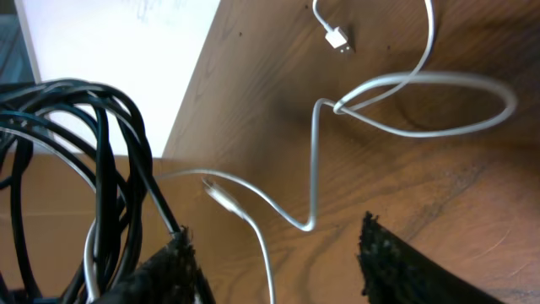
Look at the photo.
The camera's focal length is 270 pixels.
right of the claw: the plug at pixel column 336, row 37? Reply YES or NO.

YES

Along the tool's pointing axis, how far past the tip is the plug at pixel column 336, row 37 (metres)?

0.197

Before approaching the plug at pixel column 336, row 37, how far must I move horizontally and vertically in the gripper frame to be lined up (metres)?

0.061 to the right, 0.062 up

